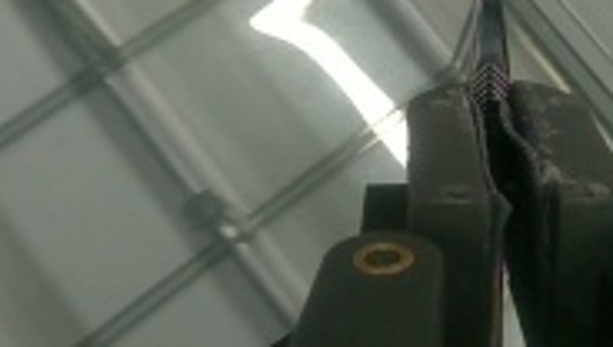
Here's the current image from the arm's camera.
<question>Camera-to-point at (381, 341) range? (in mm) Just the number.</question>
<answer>60</answer>
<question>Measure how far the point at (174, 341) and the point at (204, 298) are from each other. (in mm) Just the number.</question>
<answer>11</answer>
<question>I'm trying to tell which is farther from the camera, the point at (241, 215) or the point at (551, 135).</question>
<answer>point at (241, 215)</answer>
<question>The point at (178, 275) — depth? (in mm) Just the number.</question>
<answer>163</answer>
